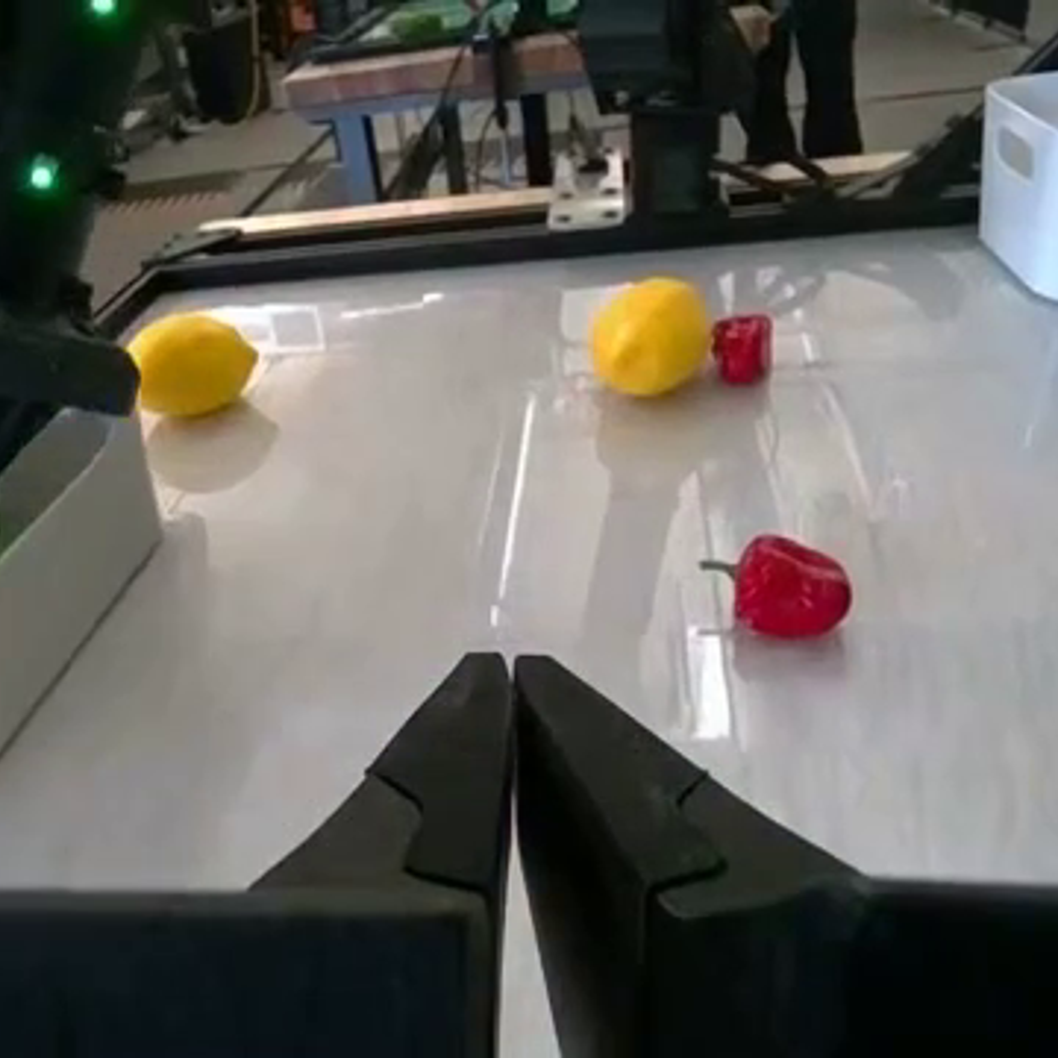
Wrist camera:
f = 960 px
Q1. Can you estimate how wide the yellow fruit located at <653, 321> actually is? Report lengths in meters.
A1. Approximately 0.053 m.

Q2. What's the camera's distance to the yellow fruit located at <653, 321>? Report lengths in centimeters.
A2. Looks like 41.9 cm.

